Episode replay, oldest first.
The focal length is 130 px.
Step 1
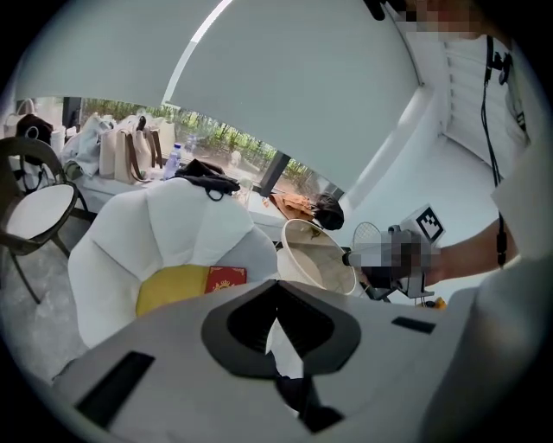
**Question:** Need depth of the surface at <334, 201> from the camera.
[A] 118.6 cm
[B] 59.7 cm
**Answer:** [A] 118.6 cm

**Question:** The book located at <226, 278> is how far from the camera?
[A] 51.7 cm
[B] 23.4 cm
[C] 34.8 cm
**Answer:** [A] 51.7 cm

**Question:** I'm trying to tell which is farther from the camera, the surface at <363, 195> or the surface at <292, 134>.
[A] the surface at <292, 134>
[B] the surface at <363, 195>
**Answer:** [B] the surface at <363, 195>

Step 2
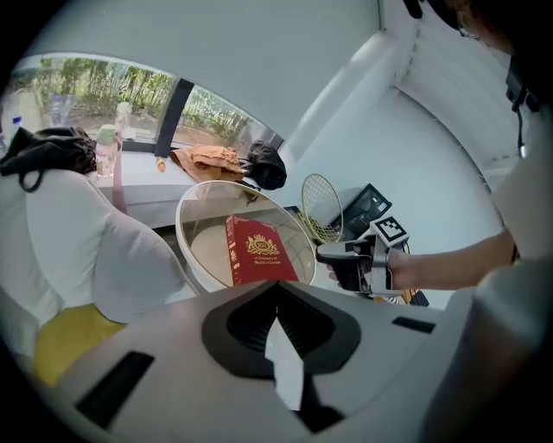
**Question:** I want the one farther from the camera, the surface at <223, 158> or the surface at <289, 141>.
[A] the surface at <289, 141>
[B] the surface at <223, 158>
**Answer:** [A] the surface at <289, 141>

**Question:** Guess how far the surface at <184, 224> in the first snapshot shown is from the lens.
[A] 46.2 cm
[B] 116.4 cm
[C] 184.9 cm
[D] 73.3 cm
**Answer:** [A] 46.2 cm

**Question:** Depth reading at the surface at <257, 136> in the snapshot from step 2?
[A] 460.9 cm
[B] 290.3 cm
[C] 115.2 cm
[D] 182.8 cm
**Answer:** [C] 115.2 cm

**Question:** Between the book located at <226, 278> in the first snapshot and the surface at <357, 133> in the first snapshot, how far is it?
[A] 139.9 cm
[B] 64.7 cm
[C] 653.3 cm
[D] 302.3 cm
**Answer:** [A] 139.9 cm

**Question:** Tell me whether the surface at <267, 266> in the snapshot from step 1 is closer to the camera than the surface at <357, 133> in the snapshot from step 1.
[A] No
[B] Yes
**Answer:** [B] Yes

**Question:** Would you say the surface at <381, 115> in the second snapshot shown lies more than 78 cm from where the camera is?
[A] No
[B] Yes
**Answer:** [B] Yes

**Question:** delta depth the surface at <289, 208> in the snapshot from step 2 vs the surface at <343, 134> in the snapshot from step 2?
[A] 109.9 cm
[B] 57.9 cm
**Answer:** [B] 57.9 cm

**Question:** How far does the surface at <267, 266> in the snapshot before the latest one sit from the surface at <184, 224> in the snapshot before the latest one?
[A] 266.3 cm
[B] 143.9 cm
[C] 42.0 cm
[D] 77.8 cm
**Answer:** [C] 42.0 cm

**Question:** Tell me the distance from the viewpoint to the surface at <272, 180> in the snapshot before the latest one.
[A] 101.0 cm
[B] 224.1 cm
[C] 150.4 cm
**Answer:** [A] 101.0 cm

